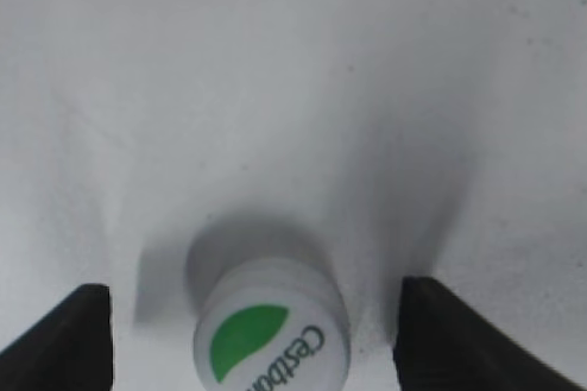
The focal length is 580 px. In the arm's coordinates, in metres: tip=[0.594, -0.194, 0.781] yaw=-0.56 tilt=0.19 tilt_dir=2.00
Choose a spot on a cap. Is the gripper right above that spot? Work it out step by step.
Cap: at (271, 357)
Spot straight below the gripper: (258, 327)
Gap right in the image ≈ 0.004 m
Gap up in the image ≈ 0.003 m
Image right, in the arm's axes = (cos(yaw), sin(yaw)) = (cos(-0.56), sin(-0.56)) = (0.847, -0.531)
Image up, in the arm's axes = (-sin(yaw), cos(yaw)) = (0.531, 0.847)
Move = gap right × image right + gap up × image up = 0.004 × (0.847, -0.531) + 0.003 × (0.531, 0.847) = (0.005, 0.000) m
Target = tip + move = (0.594, -0.194) + (0.005, 0.000) = (0.599, -0.194) m
Distance to move = √(0.005² + 0.000²) = 0.005 m
Lined up (within 0.02 m)? 0.005 < 0.02, so yes
